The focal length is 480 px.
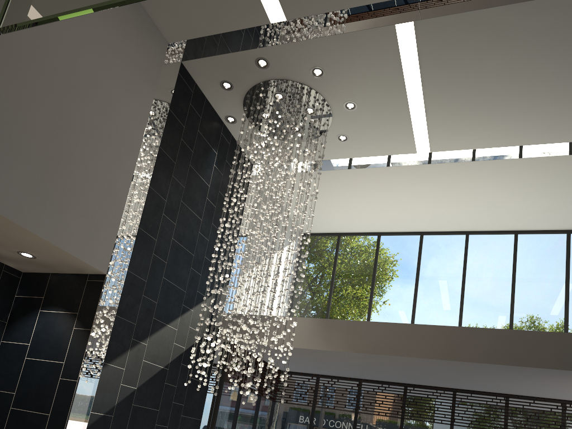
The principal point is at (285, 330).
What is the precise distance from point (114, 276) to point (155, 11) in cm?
316

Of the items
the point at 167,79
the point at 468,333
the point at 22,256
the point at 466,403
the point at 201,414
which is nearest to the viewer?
the point at 22,256

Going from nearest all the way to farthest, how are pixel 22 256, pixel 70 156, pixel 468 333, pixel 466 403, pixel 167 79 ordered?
1. pixel 70 156
2. pixel 22 256
3. pixel 167 79
4. pixel 468 333
5. pixel 466 403

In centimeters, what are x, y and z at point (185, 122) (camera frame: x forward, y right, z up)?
(653, -136, 282)

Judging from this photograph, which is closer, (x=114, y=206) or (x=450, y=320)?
(x=114, y=206)

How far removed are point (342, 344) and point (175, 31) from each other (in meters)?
4.67

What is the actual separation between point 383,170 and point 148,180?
397cm

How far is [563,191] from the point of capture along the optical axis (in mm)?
7708

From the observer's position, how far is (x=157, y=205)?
6097mm

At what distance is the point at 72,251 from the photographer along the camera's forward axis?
4.90 m

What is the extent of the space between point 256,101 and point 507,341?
482cm

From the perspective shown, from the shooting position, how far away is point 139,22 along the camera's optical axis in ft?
18.3

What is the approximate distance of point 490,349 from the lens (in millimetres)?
6502

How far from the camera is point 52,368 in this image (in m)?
5.24

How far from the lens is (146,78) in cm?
574

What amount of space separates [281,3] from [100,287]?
3.70m

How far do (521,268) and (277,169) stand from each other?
513cm

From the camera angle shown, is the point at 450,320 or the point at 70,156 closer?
the point at 70,156

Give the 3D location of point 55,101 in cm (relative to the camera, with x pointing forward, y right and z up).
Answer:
(459, -220, 218)

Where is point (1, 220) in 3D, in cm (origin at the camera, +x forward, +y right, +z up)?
(427, -252, 97)

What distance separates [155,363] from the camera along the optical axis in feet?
20.5

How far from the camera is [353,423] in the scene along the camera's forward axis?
30.1 ft

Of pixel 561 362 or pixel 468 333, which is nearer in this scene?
pixel 561 362
